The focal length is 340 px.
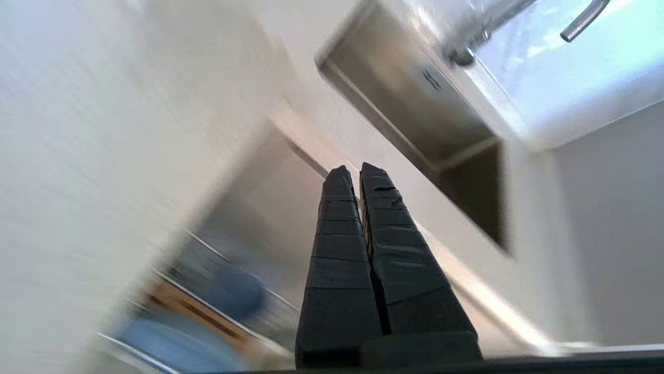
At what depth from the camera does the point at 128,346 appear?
0.51 metres

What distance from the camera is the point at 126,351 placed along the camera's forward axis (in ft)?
1.66

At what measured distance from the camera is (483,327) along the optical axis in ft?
1.99

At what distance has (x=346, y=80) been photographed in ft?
2.58
